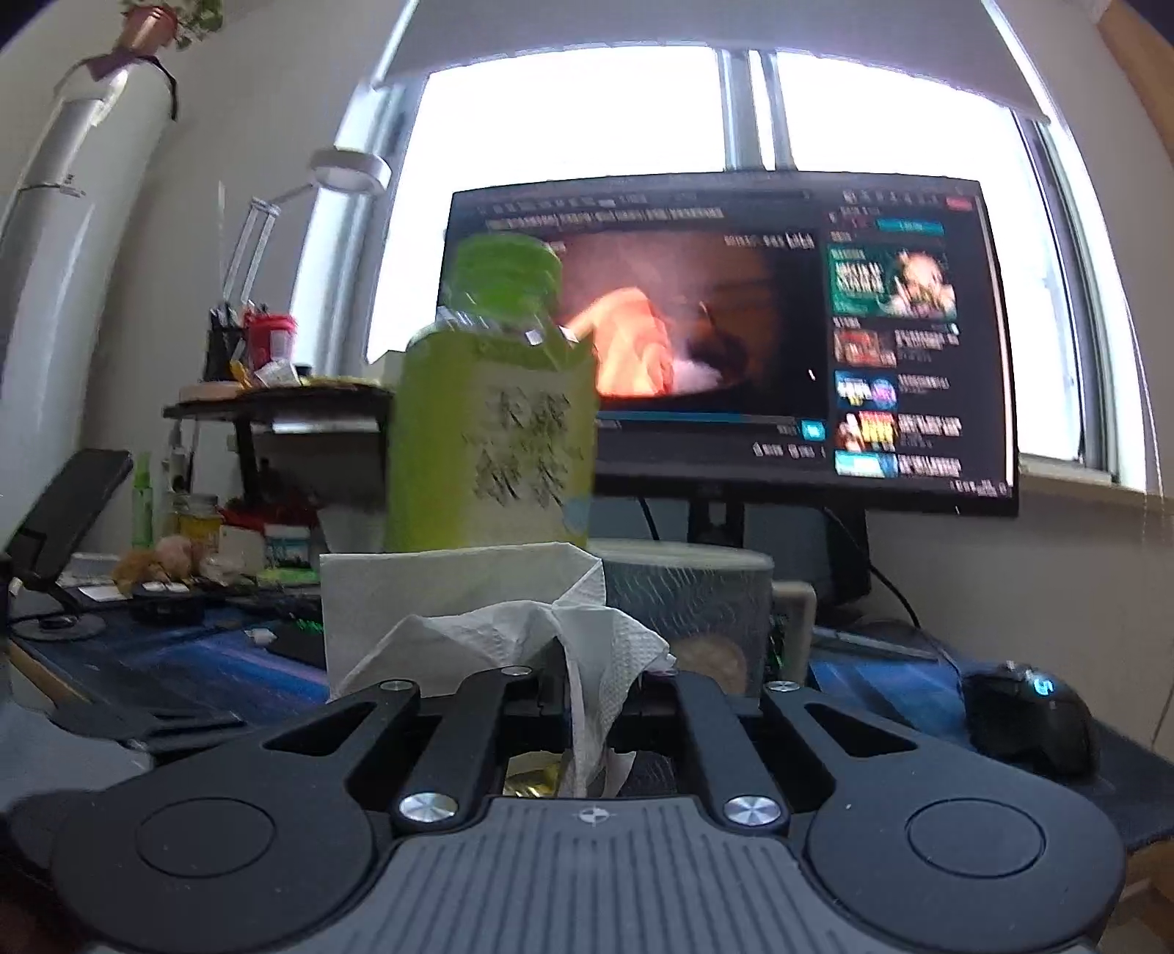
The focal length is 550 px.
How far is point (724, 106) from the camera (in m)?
0.705
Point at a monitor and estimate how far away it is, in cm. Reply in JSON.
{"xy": [800, 336], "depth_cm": 45.3}
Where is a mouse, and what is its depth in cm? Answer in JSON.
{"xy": [1025, 717], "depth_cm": 19.3}
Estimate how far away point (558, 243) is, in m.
0.513
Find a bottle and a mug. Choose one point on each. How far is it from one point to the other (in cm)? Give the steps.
Bottle: at (491, 455), depth: about 15.6 cm
Mug: at (711, 601), depth: about 17.3 cm
Offset across the image: about 8.1 cm
Depth offset = 17.3 - 15.6 = 1.7 cm
Total distance = sqrt(offset across the image^2 + depth offset^2) = sqrt(8.1^2 + 1.7^2) = 8.3 cm
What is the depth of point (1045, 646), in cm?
55.7
